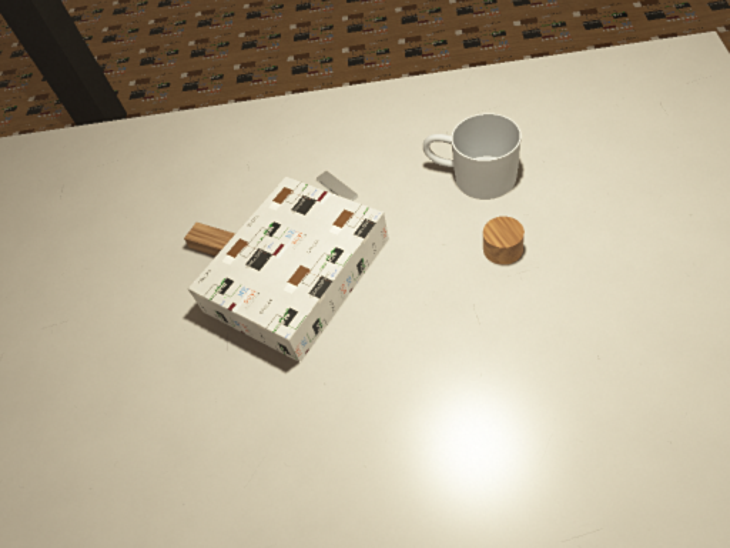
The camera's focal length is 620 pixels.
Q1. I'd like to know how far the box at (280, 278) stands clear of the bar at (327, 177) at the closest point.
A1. 27 mm

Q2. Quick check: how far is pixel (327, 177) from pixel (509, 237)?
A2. 278 mm

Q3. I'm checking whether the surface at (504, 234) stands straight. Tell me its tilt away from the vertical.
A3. 90°

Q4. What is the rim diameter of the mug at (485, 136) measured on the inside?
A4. 82 mm

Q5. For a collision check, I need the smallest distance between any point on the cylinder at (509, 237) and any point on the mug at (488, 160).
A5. 57 mm

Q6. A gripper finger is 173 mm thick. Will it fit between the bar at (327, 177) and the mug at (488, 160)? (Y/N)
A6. N

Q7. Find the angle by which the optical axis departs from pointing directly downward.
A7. 37°

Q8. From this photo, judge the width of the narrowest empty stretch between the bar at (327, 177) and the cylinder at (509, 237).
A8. 186 mm

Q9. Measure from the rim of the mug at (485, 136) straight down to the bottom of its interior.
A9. 70 mm

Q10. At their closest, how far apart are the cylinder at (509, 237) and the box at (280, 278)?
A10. 118 mm

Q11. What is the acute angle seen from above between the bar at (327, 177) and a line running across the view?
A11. 49°

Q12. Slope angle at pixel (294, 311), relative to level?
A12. 0°

